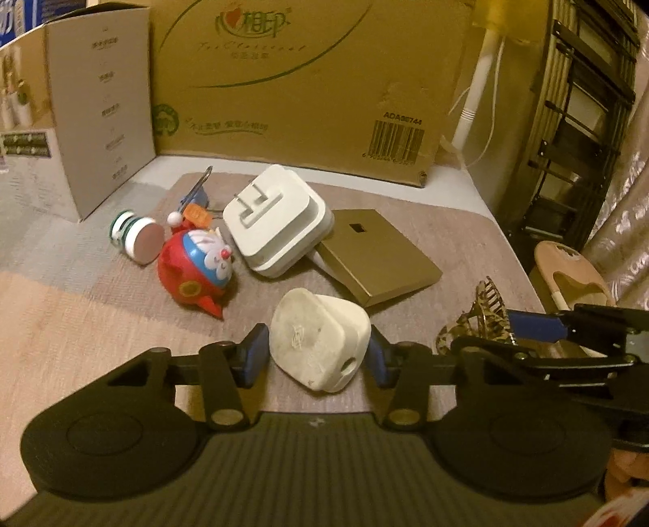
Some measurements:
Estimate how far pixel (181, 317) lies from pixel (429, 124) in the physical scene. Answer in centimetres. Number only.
28.1
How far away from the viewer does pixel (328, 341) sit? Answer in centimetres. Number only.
12.2
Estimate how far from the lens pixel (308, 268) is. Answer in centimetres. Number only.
21.1
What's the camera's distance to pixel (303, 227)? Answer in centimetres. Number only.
18.2
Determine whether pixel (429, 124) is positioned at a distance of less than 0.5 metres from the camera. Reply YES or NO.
YES
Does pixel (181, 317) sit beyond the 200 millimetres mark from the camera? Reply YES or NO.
NO
